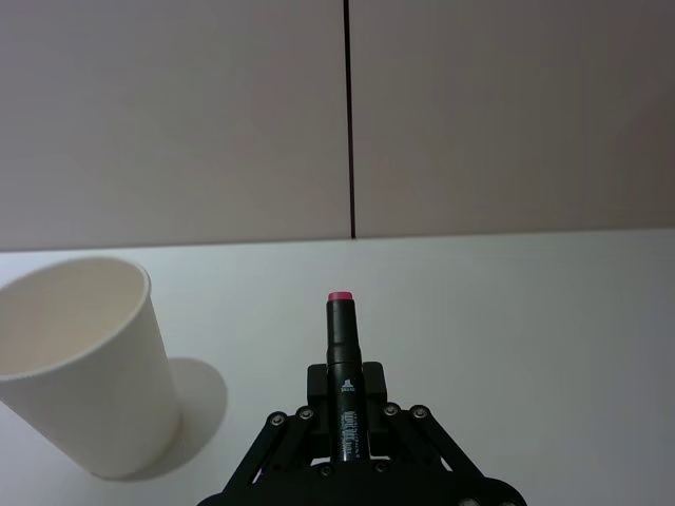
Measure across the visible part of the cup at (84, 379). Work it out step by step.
Physical size ≈ 12.6 cm
Endpoints: (57, 263), (107, 478)
Apparent size = √((107 - 57)² + (478 - 263)²) = 221 px
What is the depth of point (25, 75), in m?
0.352
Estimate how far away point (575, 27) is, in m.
0.328
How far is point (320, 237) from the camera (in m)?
0.467
